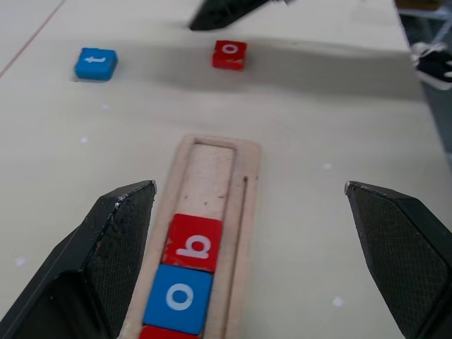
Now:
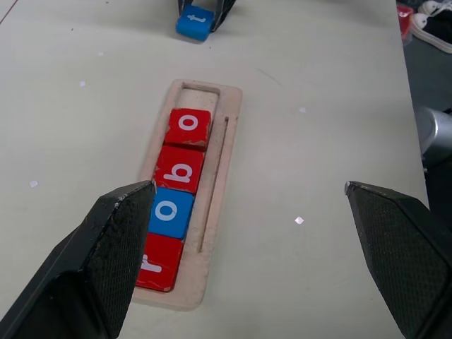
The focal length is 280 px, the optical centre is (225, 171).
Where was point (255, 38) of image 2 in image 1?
[269, 88]
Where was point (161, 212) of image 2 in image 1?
[173, 298]
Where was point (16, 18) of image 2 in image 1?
[18, 71]
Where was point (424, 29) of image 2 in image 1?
[418, 68]
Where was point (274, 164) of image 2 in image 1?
[302, 230]
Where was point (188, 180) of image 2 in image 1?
[205, 255]
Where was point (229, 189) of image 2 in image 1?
[253, 264]
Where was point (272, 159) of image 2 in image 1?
[299, 224]
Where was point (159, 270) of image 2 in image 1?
out of view
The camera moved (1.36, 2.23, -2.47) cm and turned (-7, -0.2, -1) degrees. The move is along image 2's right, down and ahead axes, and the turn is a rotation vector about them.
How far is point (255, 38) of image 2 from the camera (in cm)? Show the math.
Same point in image 1: (269, 88)
Lens distortion: small
Corrected for the turn = (269, 88) rotated by (7, 0.2, 1) degrees = (274, 50)
Disparity in x = 274 - 255 = 19 px
Pixels from centre = 274 - 225 = 49 px
Depth = (focal length * move right - pixels from centre * move ahead) / disparity = (280 * 1.36 - 49 * (-2.47)) / 19 = (380.8 - (-121.03)) / 19 = 501.83 / 19 = 26.4 cm
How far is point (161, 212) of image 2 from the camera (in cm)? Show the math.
Same point in image 1: (173, 298)
Lens distortion: small
Corrected for the turn = (173, 298) rotated by (7, 0.2, 1) degrees = (175, 258)
Disparity in y = 258 - 212 = 46 px
Pixels from centre = 258 - 171 = 87 px
Depth = (focal length * move down - pixels from centre * move ahead) / disparity = (280 * 2.23 - 87 * (-2.47)) / 46 = (624.4 - (-214.89)) / 46 = 839.29 / 46 = 18.2 cm
